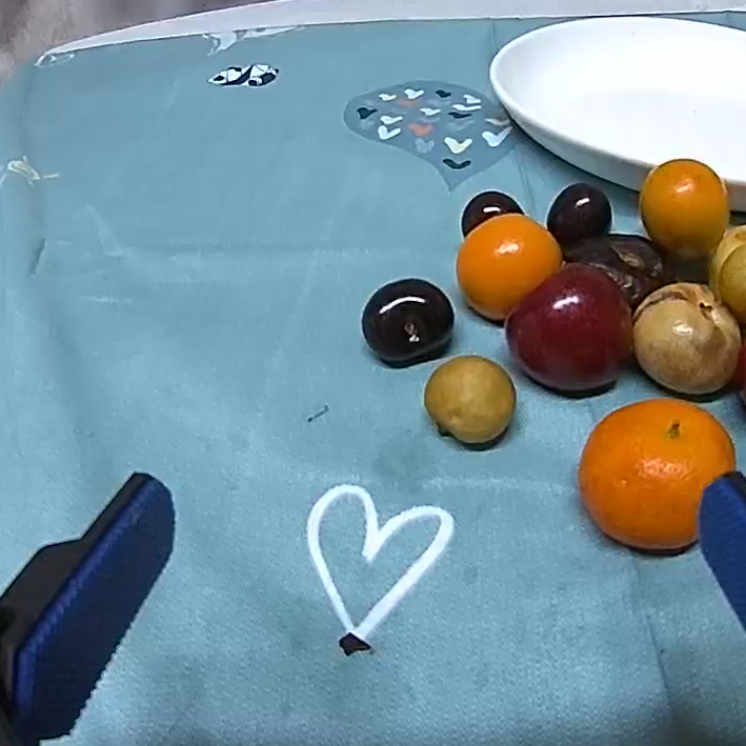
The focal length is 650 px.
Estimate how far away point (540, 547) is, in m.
0.17
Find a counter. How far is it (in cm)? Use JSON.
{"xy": [182, 278], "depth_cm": 27.3}
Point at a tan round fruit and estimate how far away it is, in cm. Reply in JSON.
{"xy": [687, 338], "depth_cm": 19.3}
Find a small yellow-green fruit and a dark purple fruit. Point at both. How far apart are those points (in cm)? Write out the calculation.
Small yellow-green fruit: at (471, 401), depth ≈ 19.1 cm
Dark purple fruit: at (408, 322), depth ≈ 22.1 cm
Offset in the image plane ≈ 3.0 cm
Depth offset = 22.1 - 19.1 = 3.0 cm
Total distance = √(offset in the image plane² + depth offset²) = √(3.0² + 3.0²) = 4.2 cm
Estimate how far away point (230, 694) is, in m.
0.14
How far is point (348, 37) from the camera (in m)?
0.52
